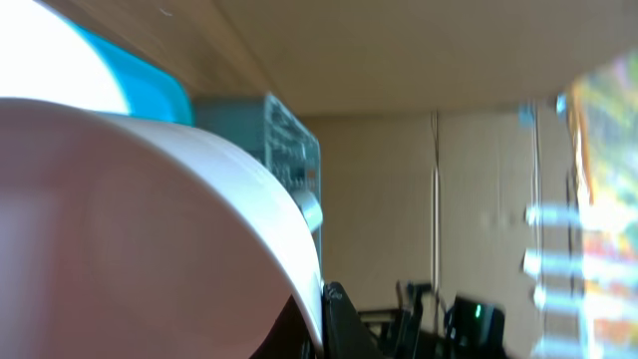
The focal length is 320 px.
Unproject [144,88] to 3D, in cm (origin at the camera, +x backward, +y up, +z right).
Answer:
(-32.4, 9.3, -17.8)

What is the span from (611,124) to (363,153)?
77.0 cm

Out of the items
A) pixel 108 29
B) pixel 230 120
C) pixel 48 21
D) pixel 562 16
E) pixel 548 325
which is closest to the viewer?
pixel 48 21

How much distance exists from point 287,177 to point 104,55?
0.599m

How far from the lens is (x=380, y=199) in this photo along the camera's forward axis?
41.71 inches

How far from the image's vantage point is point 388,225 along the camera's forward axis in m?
1.049

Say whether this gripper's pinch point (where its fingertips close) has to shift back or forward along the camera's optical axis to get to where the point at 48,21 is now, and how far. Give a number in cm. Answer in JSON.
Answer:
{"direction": "forward", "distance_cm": 11.1}

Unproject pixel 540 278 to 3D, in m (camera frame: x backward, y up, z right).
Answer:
(-0.982, -0.302, 0.676)

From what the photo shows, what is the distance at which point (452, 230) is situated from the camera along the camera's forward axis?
102.5 centimetres

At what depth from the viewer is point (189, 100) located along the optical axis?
0.409m

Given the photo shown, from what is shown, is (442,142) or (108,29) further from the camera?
(442,142)

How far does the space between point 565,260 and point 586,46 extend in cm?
65.9

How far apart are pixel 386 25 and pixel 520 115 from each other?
0.707m

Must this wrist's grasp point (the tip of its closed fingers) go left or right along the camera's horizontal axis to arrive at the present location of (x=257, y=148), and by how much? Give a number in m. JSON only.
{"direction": "left", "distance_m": 0.076}

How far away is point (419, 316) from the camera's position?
51.3 centimetres

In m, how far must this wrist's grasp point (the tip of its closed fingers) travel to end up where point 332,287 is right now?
0.012

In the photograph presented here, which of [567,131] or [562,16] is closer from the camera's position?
[562,16]

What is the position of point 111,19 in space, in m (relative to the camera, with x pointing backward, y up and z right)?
(-0.284, 0.142, -0.185)

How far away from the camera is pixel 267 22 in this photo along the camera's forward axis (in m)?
0.544

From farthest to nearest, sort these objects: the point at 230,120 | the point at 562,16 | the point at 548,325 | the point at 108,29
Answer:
the point at 548,325 → the point at 562,16 → the point at 230,120 → the point at 108,29

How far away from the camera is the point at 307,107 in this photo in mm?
1015

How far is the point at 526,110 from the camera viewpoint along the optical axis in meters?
1.025

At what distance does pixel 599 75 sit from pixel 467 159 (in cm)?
48.5

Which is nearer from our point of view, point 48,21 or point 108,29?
point 48,21

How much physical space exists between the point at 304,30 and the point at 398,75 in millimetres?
291

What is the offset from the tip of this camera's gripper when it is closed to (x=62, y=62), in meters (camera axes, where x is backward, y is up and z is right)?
(-0.130, 0.116, -0.180)

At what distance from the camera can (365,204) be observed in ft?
3.486
